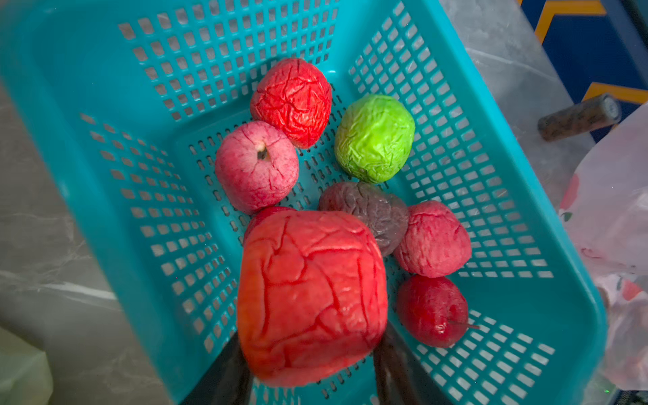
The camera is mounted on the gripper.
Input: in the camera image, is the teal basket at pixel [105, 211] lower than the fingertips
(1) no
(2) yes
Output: (1)
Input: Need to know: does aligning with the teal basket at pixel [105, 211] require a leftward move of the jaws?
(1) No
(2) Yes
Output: (2)
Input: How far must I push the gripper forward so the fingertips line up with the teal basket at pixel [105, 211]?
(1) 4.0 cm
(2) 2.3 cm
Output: (2)
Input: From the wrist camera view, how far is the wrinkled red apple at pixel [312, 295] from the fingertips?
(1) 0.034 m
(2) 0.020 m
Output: (1)
